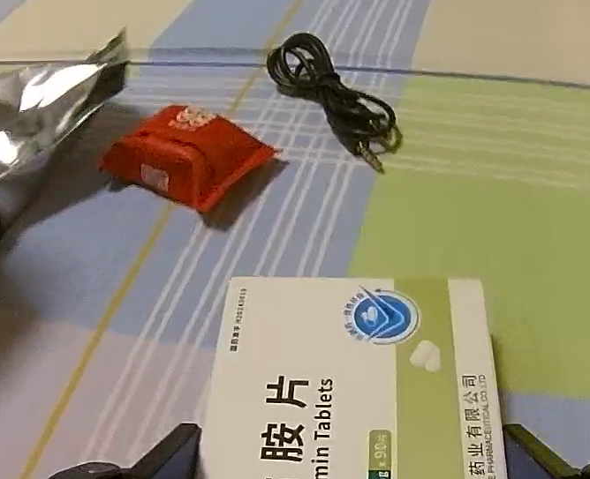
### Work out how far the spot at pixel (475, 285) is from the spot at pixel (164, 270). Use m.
0.122 m

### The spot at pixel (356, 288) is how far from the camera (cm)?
15.5 cm

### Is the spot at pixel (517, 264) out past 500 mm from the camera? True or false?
false

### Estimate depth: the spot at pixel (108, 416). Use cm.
19.3 cm

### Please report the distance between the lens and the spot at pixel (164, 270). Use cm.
23.6 cm

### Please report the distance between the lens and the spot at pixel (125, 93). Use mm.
330 mm

